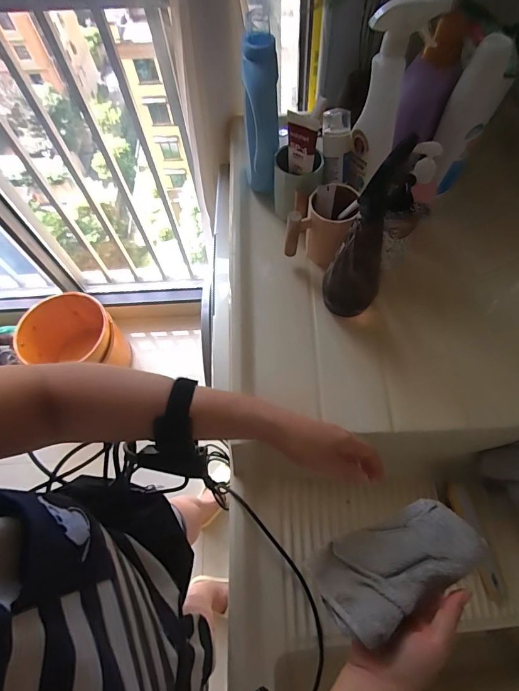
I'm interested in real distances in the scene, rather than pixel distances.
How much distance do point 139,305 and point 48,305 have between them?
320mm

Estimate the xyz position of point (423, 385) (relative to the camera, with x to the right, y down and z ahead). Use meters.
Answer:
(0.249, 0.060, 0.550)

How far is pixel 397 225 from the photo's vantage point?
0.519 metres

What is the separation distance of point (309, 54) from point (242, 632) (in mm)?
973

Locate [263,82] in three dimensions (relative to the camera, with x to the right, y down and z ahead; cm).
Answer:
(0.8, -39.2, 55.3)

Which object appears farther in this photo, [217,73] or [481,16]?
[217,73]

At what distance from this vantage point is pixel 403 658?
1.073 feet

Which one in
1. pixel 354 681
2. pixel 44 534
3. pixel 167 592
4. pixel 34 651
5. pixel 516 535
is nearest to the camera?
pixel 34 651

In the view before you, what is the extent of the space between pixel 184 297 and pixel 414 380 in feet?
3.830

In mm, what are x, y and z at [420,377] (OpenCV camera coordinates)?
(246, 48, 555)

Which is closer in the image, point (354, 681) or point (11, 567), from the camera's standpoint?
point (11, 567)

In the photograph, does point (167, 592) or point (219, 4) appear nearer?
point (167, 592)

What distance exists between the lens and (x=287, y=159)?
582 mm

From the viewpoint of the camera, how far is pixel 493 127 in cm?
71.0

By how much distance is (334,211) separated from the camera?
0.591 metres

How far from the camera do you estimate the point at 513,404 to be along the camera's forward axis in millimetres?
521

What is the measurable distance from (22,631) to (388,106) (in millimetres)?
655

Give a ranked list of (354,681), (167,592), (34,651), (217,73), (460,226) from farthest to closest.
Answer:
1. (217,73)
2. (460,226)
3. (167,592)
4. (354,681)
5. (34,651)

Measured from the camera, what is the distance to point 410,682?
12.51 inches

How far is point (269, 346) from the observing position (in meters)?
0.647

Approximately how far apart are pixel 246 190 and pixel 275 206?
8.3 centimetres

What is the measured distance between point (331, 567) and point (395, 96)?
58.6 centimetres

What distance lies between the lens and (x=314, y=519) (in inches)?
20.68
